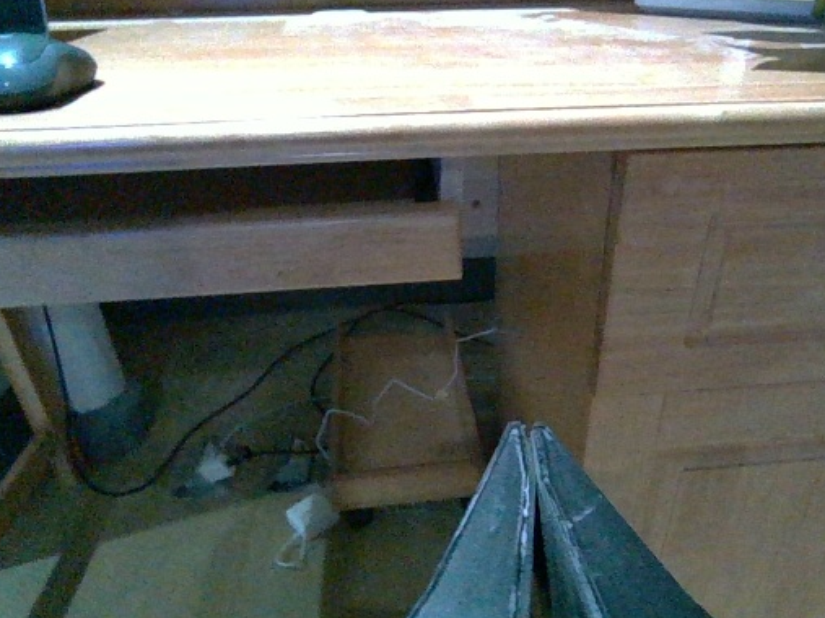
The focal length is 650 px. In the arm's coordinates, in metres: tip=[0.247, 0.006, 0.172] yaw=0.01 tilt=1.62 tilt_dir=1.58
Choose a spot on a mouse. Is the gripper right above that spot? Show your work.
Mouse: at (10, 72)
Going straight down, the gripper lands at: (519, 569)
Error right in the picture ≈ -0.270 m
Error up in the picture ≈ 0.308 m
Picture right, in the arm's axes = (cos(yaw), sin(yaw)) = (cos(0.01), sin(0.01)) = (1.000, 0.010)
Picture up, in the arm's axes = (-sin(yaw), cos(yaw)) = (-0.010, 1.000)
Move = error right · picture right + error up · picture up = -0.270 · (1.000, 0.010) + 0.308 · (-0.010, 1.000) = (-0.273, 0.305) m
Goal = tip + move = (0.247, 0.006) + (-0.273, 0.305) = (-0.026, 0.311) m
Length of the move = √((-0.273)² + 0.305²) = 0.409 m
Lined up (within 0.02 m)? 0.409 ≥ 0.02, so no
